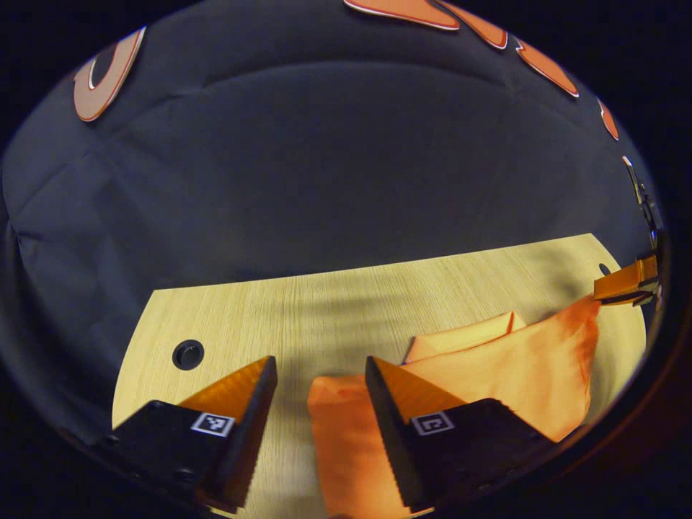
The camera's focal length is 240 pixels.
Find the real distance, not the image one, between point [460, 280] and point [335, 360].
Estimated: 21.5 cm.
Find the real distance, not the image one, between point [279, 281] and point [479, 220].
Estimated: 32.1 cm.
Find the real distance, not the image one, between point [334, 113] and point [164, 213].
Estimated: 25.0 cm.
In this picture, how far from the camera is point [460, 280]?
Its depth is about 30.8 cm.
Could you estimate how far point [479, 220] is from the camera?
29.8 cm from the camera.
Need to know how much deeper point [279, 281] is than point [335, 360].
Just about 10.6 cm.
